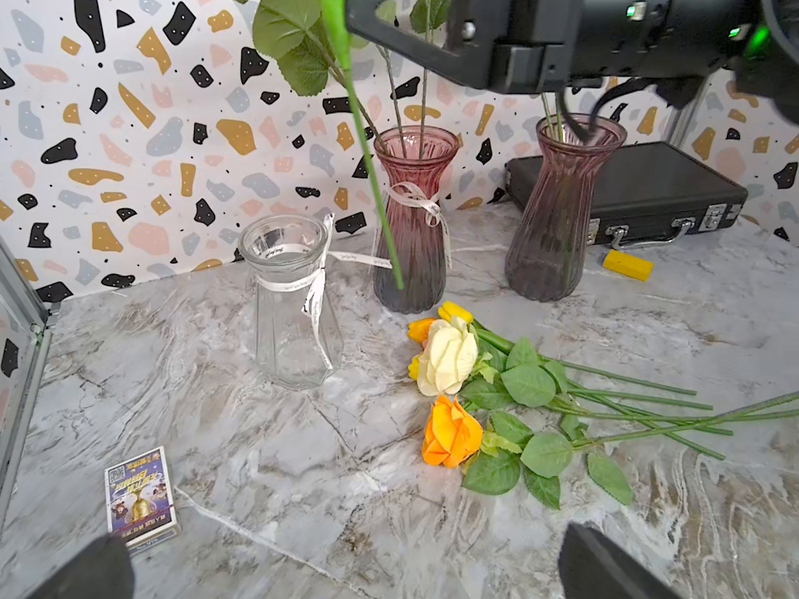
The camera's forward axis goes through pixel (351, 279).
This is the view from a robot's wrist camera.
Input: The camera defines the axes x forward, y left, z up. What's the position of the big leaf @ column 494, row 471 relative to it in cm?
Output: [45.1, -14.9, -16.0]
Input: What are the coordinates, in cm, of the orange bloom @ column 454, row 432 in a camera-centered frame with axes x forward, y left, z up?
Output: [45.0, -10.8, -12.3]
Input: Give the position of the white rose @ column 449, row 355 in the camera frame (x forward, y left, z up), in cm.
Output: [47.8, -11.0, -5.4]
